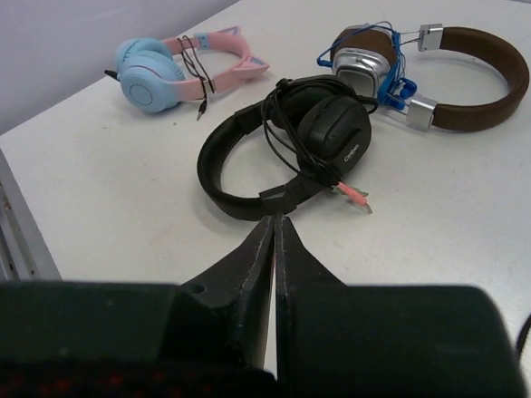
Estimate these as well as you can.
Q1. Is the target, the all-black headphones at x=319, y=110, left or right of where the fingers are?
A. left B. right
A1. B.

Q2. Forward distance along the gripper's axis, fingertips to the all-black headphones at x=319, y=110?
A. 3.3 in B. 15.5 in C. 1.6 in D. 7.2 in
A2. D.

